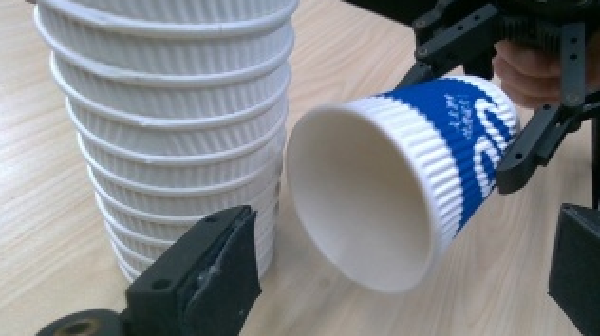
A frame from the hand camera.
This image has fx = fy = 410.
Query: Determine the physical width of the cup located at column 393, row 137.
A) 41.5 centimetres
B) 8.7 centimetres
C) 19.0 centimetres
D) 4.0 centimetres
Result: B
